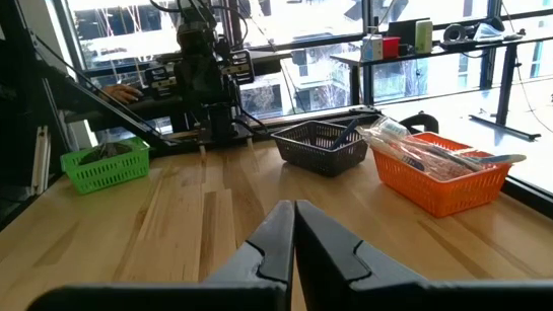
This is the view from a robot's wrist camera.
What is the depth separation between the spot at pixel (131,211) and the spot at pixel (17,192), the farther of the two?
Estimated 21.0 cm.
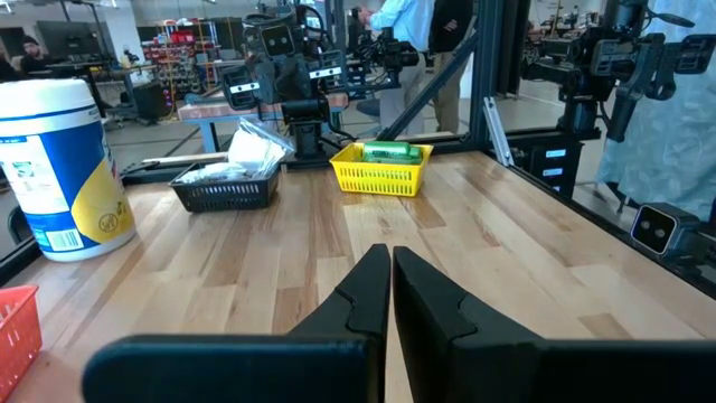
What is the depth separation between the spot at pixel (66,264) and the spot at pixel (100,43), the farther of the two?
Estimated 374.6 cm.
